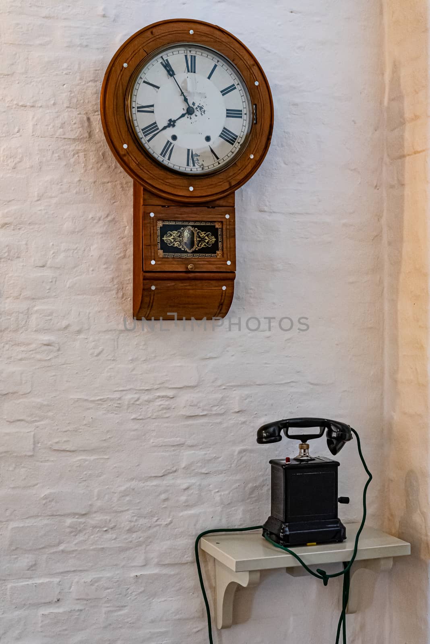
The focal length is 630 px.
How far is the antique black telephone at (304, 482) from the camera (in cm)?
157.1
